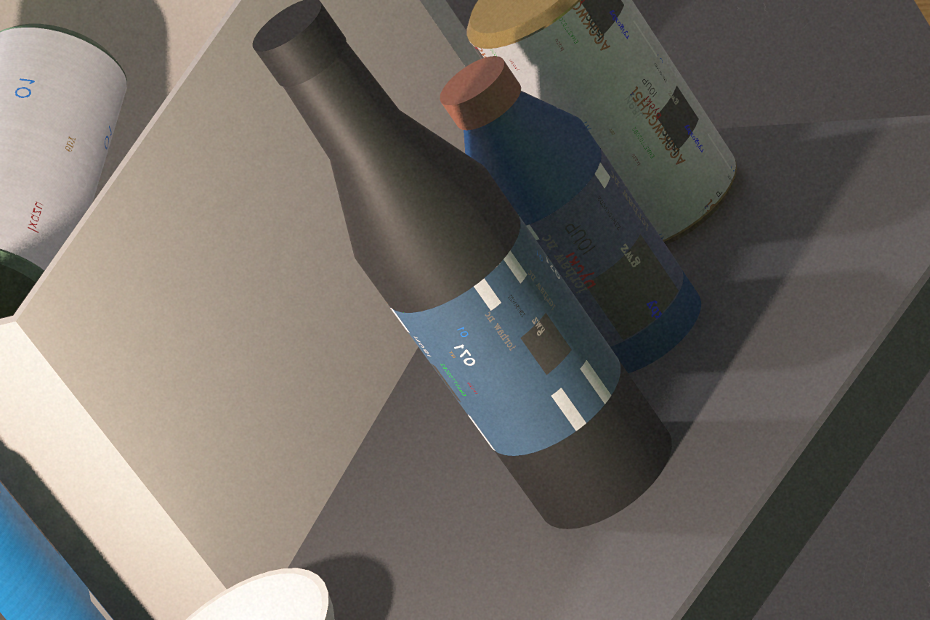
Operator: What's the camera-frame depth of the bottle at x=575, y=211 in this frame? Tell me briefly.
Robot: 145cm.
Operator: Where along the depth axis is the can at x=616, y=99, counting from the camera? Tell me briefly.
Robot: That's 152cm.
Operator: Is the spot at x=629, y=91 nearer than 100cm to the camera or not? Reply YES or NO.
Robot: NO
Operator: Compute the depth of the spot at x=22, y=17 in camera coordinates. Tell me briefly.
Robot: Estimated at 176cm.
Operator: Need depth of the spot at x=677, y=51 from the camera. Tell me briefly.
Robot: The camera is 386cm from the spot at x=677, y=51.
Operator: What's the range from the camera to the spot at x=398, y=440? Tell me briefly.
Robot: About 156cm.
